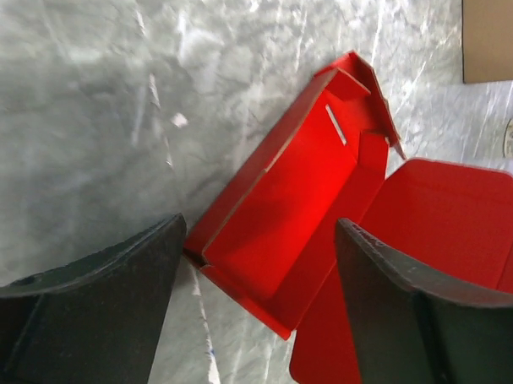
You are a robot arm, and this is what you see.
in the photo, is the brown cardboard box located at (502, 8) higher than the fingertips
Yes
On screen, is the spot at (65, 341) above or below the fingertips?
Below
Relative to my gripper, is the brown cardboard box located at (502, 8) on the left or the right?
Right
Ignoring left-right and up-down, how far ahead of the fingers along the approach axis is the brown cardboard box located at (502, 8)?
242mm
